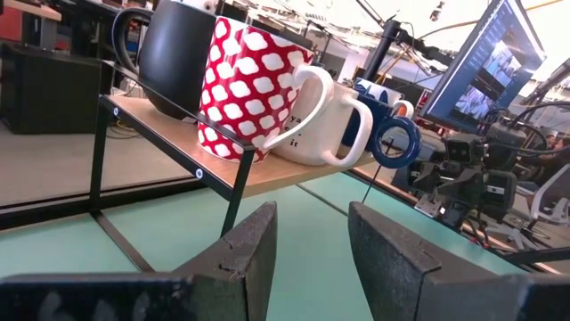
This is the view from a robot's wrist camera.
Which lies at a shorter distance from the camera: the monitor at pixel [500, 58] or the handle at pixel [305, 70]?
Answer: The handle.
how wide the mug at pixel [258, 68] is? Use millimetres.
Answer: Around 98 millimetres.
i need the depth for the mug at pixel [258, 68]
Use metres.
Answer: Around 0.209 metres.
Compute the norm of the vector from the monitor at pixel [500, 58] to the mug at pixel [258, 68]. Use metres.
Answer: Around 1.193 metres.
